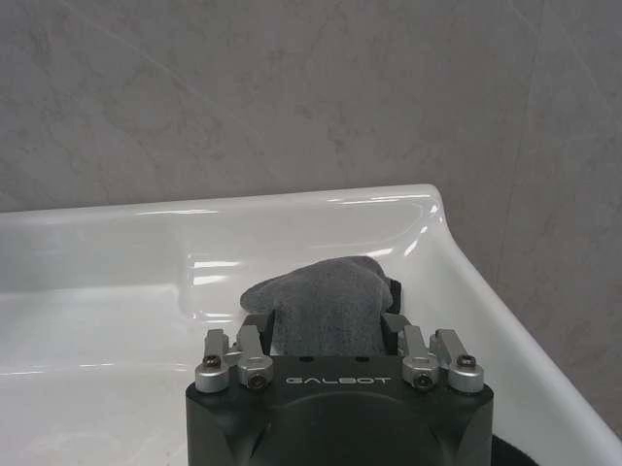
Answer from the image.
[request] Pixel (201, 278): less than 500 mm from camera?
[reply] yep
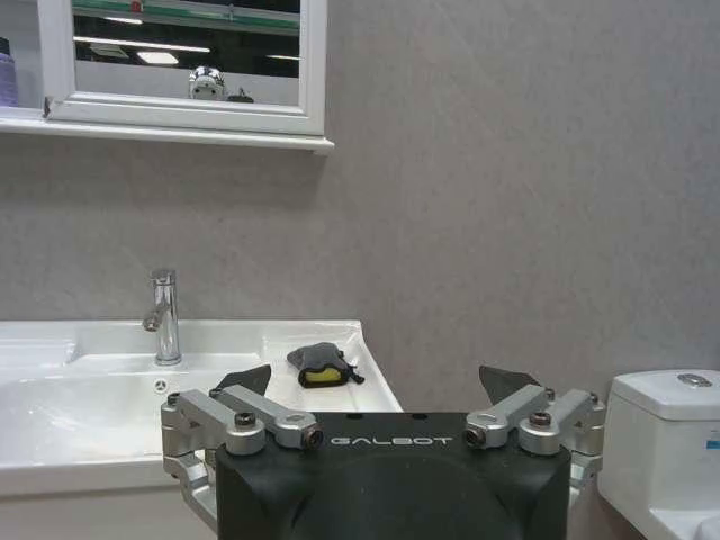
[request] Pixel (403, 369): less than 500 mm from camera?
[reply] nope
